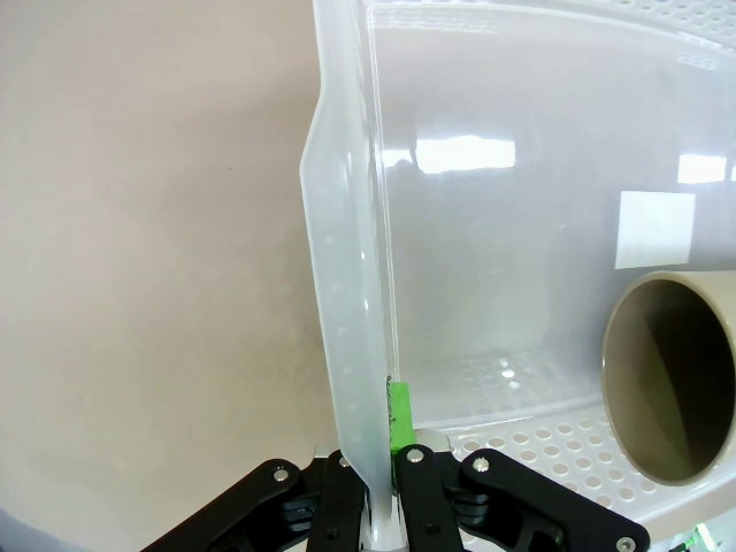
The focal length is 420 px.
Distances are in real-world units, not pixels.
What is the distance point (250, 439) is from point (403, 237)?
0.139 metres

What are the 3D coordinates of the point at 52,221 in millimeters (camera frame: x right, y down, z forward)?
(-166, -32, 174)

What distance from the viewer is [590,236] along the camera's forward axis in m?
0.156

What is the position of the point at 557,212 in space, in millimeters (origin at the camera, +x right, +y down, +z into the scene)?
(76, -28, 153)

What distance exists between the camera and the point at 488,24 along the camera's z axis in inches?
5.15

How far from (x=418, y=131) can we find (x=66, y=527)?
0.431 meters

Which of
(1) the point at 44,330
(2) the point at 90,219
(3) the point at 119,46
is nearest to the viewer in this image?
(3) the point at 119,46

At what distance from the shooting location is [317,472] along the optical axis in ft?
0.328

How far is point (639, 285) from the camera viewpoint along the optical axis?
0.515 feet

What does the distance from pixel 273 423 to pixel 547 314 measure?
0.477 ft

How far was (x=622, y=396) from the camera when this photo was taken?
0.162 metres

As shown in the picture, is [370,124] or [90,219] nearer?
[370,124]

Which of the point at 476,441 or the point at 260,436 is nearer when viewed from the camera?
the point at 476,441

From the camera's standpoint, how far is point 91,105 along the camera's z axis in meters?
0.155

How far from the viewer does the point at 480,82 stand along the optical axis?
137mm

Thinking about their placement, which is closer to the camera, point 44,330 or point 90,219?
point 90,219

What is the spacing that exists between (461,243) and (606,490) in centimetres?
12.1

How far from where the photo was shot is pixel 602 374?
16.6 centimetres

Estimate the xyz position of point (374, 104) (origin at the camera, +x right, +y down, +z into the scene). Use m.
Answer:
(0.003, -0.064, 0.141)

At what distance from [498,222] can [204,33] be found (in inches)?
5.69

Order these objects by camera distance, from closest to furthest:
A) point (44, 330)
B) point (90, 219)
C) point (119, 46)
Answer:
point (119, 46)
point (90, 219)
point (44, 330)

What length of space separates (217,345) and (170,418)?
0.062m

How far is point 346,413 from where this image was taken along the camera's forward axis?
91 millimetres
